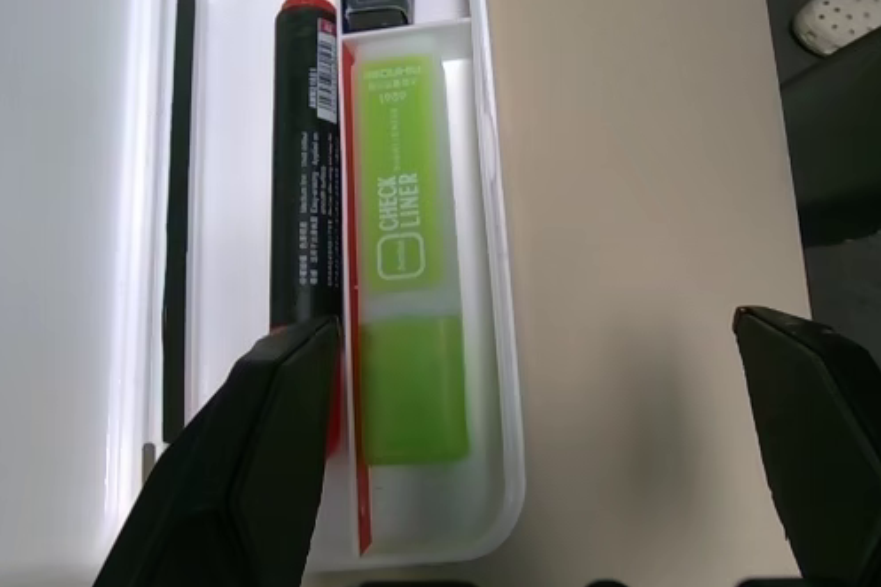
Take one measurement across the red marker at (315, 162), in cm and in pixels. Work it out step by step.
True size ≈ 1.7 cm
Edges: (273, 162), (339, 162)
Apparent size = 339 - 273 = 66 px
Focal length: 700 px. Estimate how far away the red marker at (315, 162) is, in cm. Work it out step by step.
Distance from the camera = focal length · true size / apparent size = 700 · 1.7 / 66 = 18.0 cm
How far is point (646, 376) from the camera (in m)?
0.172
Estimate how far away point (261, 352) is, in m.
0.103
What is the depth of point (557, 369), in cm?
17.4
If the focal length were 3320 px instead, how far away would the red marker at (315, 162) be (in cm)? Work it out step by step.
Distance from the camera = focal length · true size / apparent size = 3320 · 1.7 / 66 = 85.5 cm
